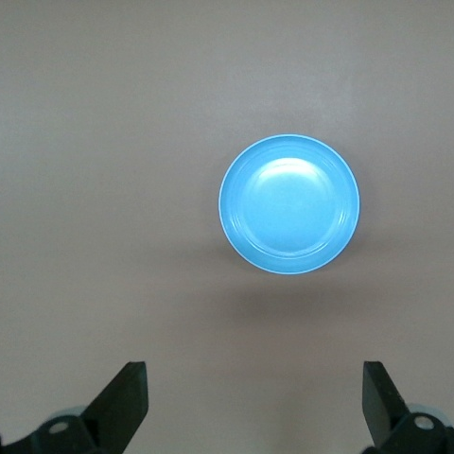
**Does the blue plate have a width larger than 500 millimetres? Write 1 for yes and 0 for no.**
0

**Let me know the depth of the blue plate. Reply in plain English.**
Maybe 533 millimetres.

